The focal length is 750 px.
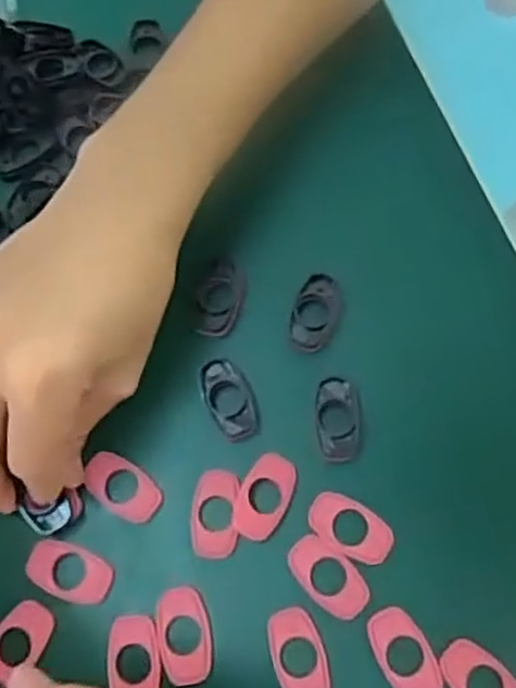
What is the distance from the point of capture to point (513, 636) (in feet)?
1.161

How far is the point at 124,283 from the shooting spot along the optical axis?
25.2 centimetres

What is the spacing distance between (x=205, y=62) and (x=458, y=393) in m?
0.216

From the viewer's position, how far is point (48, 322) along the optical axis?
23.9 centimetres

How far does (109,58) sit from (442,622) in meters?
0.313

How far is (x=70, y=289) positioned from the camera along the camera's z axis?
0.802 feet

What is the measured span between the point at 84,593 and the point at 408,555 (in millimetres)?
166

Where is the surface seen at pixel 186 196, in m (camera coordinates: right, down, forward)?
(-0.027, -0.056, 0.277)

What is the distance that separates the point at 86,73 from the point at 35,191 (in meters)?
0.066

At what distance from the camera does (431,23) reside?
394 millimetres

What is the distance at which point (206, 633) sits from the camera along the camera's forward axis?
28.6 cm

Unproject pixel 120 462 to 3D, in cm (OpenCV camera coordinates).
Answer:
(-5.6, 4.7, 30.7)

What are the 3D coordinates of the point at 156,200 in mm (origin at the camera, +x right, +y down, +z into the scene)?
(-37, -53, 272)

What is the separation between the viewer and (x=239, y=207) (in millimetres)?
385

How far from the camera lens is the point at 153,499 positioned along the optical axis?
302mm

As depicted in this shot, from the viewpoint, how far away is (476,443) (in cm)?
39.3

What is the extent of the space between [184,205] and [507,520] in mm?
229
